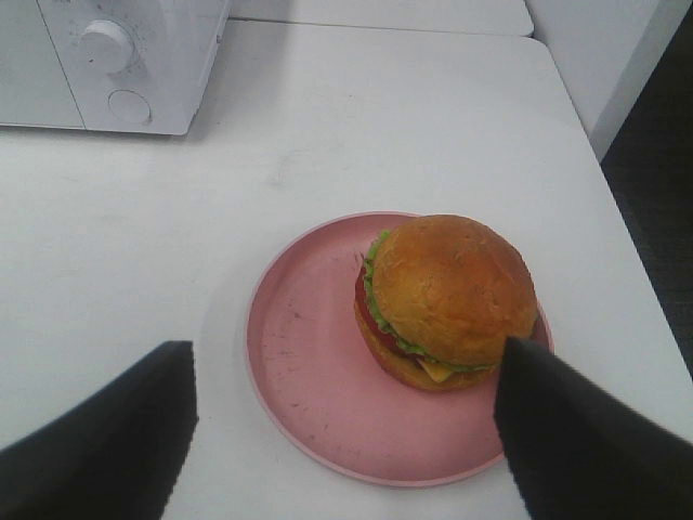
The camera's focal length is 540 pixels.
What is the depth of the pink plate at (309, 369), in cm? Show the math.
True size: about 19.2 cm
Edges: (298, 241), (428, 483)
Size in the image = sqrt((428 - 298)^2 + (483 - 241)^2) = 275 px
Distance from the camera = focal length * true size / size in the image = 540 * 19.2 / 275 = 37.7 cm
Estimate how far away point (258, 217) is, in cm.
47.1
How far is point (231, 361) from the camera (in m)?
0.38
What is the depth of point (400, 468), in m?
0.34
